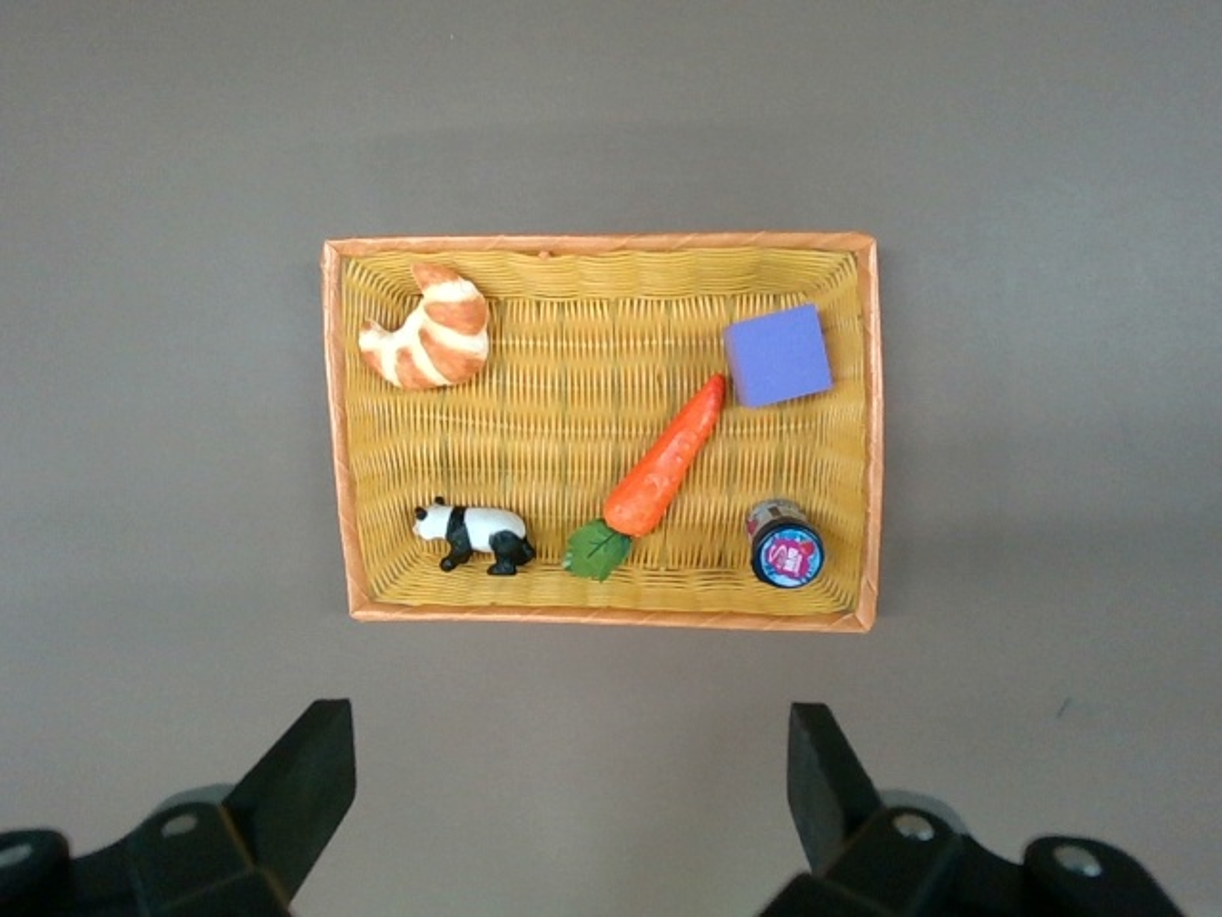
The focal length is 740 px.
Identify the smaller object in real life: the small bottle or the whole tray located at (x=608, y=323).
small bottle

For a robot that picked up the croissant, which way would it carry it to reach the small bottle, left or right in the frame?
right

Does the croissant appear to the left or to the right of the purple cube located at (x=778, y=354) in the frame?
left

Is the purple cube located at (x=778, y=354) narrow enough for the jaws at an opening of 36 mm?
Nope

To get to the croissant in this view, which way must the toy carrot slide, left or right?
left

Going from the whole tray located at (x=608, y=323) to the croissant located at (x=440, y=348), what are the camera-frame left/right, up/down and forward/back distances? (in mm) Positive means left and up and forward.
124, -25, -36

